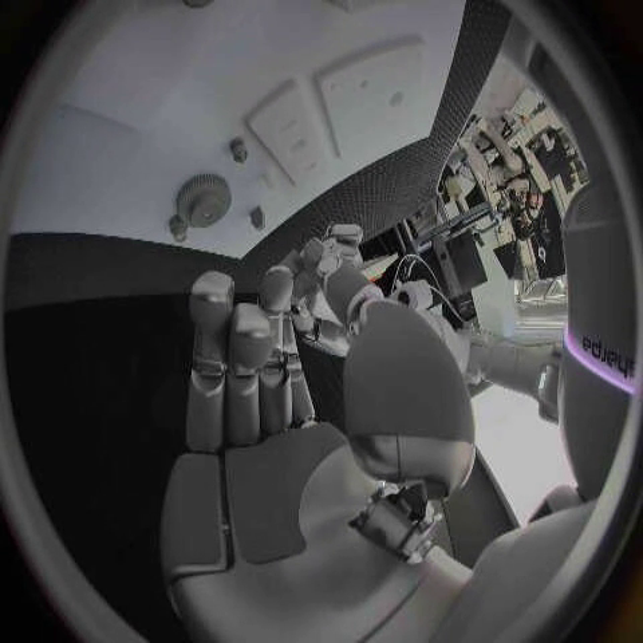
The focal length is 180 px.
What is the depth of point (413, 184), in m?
0.348
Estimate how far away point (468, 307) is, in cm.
200.8
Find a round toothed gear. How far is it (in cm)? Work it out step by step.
Position in the image: (204, 200)
Edge pixels: (204, 174), (204, 227)
Apparent size = 227 - 174 = 53 px
Real size ≈ 4.7 cm
Distance from the camera = focal length × real size / apparent size = 180 × 4.7 / 53 = 16.0 cm
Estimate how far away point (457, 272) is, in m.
0.928
